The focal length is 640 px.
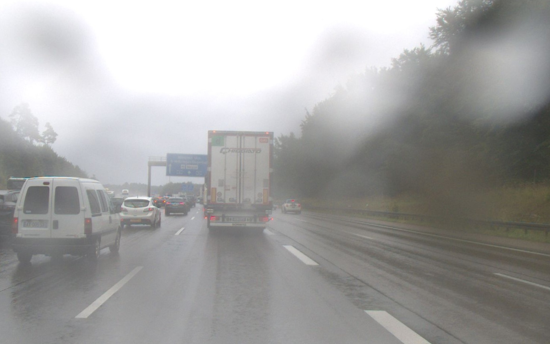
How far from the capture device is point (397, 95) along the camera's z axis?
7413cm

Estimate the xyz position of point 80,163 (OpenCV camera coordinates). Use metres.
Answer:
(-4.15, -0.18, 13.59)

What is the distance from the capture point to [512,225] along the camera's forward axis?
108 ft

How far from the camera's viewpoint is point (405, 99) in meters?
73.3

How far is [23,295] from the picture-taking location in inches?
526

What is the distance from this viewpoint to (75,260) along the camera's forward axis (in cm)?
1348

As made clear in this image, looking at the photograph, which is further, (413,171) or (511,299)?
(413,171)

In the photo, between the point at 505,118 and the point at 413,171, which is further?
the point at 413,171

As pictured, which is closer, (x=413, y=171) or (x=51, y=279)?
(x=51, y=279)

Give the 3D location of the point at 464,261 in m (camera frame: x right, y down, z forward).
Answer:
(4.76, 2.17, 16.46)

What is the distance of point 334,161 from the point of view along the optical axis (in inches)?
986

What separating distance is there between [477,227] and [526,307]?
29965 millimetres

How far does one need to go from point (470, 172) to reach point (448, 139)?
14.2 feet

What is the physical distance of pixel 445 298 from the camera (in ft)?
33.5

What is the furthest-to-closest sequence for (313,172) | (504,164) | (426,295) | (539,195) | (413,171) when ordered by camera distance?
1. (413,171)
2. (504,164)
3. (539,195)
4. (313,172)
5. (426,295)

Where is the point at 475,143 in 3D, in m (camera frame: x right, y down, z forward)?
(18.41, -2.50, 60.56)

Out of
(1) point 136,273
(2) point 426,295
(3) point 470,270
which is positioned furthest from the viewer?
(3) point 470,270

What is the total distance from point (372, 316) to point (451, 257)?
9925 mm

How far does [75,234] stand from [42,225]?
29.7 inches

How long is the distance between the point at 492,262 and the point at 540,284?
4149mm

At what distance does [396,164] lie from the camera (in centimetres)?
7869

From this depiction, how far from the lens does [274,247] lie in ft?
82.9

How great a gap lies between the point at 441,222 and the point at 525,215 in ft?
31.4
